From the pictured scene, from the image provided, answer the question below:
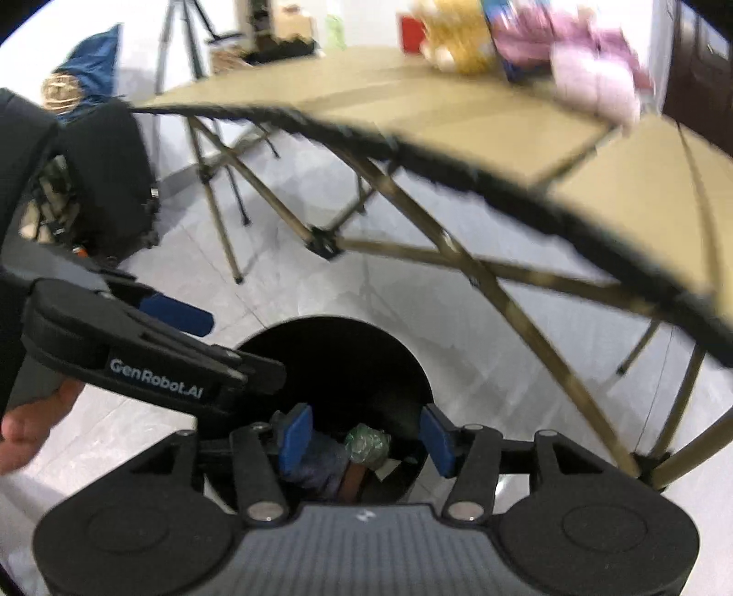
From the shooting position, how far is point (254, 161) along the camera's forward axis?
4.413ft

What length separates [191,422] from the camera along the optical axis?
576 mm

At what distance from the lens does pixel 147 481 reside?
0.06m

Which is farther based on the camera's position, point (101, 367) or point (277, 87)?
point (277, 87)

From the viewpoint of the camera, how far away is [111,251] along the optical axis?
89.1cm

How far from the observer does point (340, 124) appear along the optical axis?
0.12 meters

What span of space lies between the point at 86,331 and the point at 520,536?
0.413 feet

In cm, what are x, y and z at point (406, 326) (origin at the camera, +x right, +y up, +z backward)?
(7.8, 0.9, -69.0)

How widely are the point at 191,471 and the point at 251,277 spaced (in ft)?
2.66

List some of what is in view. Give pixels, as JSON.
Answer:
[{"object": "tripod", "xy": [194, 50]}]

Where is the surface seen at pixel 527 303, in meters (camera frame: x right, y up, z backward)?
(0.360, 0.060, -0.710)

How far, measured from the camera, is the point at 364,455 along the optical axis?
457mm

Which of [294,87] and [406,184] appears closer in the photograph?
[294,87]

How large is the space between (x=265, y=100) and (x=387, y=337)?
0.762 feet

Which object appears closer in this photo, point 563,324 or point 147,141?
point 563,324

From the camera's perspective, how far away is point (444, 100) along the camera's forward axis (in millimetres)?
151

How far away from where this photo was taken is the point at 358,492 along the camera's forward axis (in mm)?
447

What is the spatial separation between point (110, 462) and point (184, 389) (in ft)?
2.17
